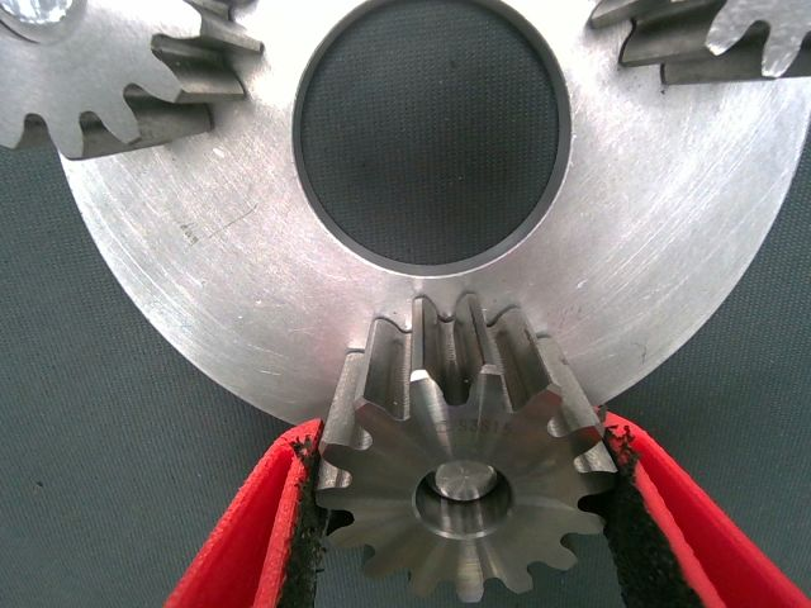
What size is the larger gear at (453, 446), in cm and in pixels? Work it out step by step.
True size ~ 4.7 cm
Edge pixels: (327, 421), (611, 479)
Size in the image = sqrt((611 - 327)**2 + (479 - 421)**2) = 290 px
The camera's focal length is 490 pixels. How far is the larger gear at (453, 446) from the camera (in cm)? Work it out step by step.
Distance = focal length * true size / size in the image = 490 * 4.7 / 290 = 7.9 cm
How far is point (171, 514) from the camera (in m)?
0.13
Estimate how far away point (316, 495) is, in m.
0.08
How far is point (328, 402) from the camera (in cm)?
10.7
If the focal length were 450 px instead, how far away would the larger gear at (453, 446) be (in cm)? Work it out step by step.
Distance = focal length * true size / size in the image = 450 * 4.7 / 290 = 7.3 cm
